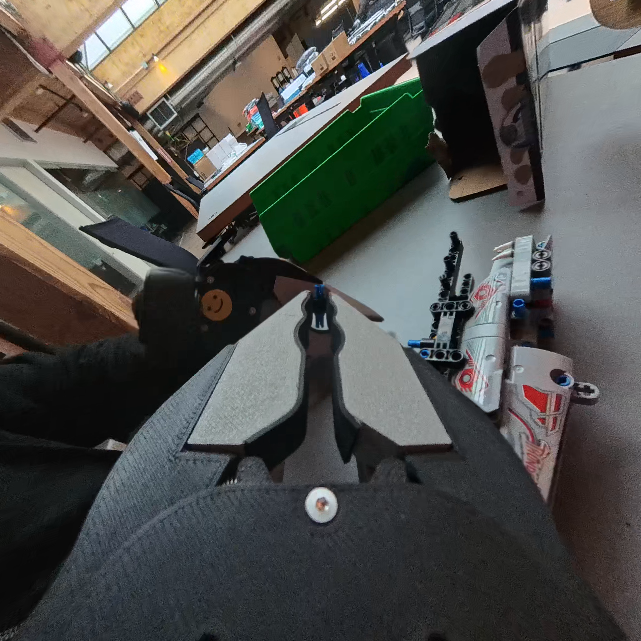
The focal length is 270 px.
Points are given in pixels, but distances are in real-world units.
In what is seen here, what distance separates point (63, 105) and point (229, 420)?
293.70 inches

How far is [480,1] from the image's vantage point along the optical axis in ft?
0.76

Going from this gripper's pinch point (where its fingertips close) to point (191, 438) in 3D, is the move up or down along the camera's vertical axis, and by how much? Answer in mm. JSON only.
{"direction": "down", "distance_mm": 43}

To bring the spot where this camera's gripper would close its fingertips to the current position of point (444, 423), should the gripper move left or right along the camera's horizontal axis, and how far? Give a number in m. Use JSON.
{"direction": "right", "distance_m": 0.032}

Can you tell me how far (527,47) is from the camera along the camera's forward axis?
7.39 inches

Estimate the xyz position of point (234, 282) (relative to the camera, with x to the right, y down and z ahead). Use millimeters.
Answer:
(-71, -32, 222)

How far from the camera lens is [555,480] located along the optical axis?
11.8 centimetres

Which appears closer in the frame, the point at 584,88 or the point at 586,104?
the point at 586,104

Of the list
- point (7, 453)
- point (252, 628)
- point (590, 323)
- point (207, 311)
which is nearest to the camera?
point (252, 628)

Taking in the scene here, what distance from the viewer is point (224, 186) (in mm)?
1292

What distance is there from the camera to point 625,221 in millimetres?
189

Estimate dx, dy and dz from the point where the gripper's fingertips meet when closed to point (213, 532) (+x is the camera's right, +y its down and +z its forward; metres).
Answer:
(-0.018, 0.050, -0.107)

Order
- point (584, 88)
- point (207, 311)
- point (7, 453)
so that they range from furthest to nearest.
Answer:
point (584, 88) → point (7, 453) → point (207, 311)

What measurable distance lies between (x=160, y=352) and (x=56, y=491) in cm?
23.3

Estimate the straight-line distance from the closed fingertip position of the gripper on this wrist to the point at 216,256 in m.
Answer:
1.08

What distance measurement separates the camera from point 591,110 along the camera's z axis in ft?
0.93

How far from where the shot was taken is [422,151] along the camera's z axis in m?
0.39

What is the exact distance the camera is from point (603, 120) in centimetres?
26.3

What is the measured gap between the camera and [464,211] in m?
0.29

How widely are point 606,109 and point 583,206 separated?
15.4 cm

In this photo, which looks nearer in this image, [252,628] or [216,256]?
[252,628]

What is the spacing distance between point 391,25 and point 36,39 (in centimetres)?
436.0

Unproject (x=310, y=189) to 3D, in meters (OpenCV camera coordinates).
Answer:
(-0.014, -0.180, 0.368)

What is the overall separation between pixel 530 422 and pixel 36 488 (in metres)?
0.38

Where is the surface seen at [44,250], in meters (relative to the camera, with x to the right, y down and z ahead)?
(-0.780, -0.196, 0.759)

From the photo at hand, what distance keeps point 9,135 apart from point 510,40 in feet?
20.64

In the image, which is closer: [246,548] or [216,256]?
[246,548]
